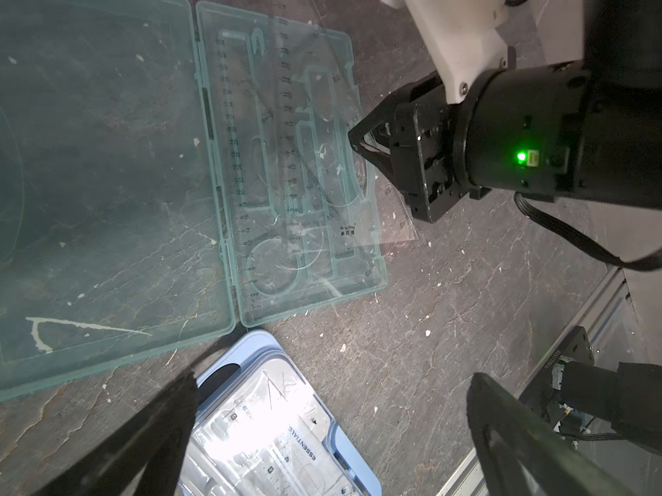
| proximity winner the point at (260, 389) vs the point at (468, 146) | The point at (468, 146). |
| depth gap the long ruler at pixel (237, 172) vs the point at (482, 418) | 14.9 cm. |
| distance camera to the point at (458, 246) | 35.6 cm. |
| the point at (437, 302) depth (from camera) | 33.5 cm. |
